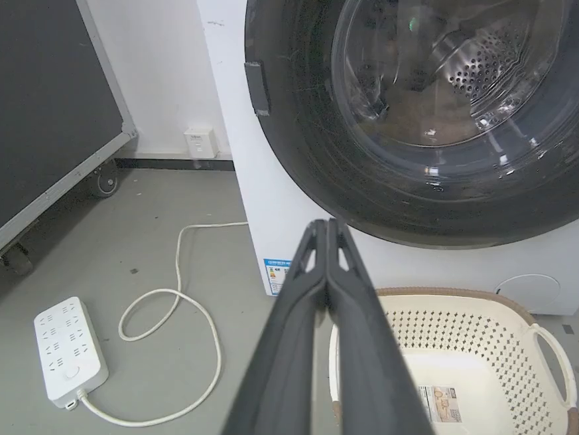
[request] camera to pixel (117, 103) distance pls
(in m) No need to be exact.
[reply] 1.12 metres
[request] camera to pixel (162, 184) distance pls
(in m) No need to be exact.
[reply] 1.21 metres
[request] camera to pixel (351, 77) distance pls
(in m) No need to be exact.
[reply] 0.41 metres
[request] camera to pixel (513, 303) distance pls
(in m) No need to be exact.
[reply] 0.46 metres
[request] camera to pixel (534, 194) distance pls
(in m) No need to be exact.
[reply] 0.37 metres
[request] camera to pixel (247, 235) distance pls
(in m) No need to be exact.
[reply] 0.92 metres
